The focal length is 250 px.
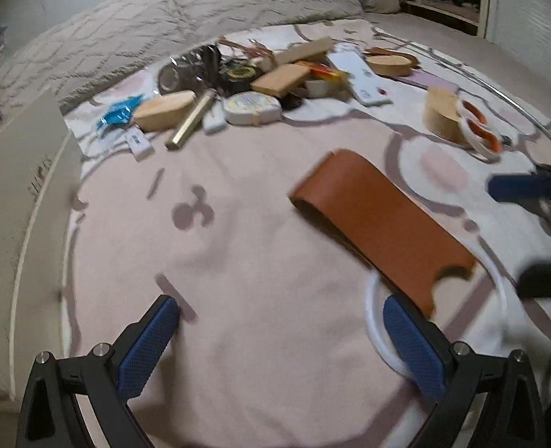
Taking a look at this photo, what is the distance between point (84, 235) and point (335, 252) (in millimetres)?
187

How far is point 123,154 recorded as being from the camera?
0.221 m

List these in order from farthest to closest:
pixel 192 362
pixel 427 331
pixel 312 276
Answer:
pixel 312 276, pixel 192 362, pixel 427 331

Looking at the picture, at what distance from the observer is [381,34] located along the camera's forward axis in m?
0.408

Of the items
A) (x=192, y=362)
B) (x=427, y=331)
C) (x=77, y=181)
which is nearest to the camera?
(x=427, y=331)

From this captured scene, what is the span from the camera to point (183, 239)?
0.139 meters

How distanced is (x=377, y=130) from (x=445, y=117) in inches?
2.64

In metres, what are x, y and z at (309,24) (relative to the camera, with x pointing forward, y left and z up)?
(0.415, -0.075, 0.449)

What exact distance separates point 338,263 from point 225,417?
3.59 inches

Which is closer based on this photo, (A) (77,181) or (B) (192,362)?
(B) (192,362)

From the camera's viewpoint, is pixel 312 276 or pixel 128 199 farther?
pixel 128 199

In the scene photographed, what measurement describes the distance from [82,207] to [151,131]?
117 mm

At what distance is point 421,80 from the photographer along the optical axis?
246 mm

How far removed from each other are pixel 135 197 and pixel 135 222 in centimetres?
2.9

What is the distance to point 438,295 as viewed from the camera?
98 millimetres

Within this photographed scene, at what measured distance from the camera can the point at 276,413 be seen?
7.9 cm

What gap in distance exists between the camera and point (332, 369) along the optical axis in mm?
89

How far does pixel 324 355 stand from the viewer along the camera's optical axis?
93 millimetres

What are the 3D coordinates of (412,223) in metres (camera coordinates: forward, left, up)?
(0.115, -0.072, 0.001)

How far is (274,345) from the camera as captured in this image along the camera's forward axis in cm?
9.9

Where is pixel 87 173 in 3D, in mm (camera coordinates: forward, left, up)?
(219, 219, 60)

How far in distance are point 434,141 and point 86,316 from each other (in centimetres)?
29.0
